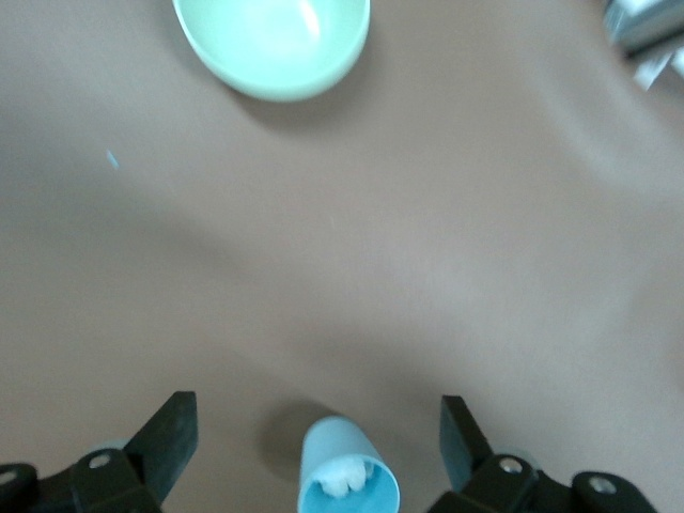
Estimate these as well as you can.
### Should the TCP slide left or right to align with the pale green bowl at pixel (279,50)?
left

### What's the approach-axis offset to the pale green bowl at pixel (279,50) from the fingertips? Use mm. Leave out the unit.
178

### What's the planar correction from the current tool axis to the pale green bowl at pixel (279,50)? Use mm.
left: 42, up: 212

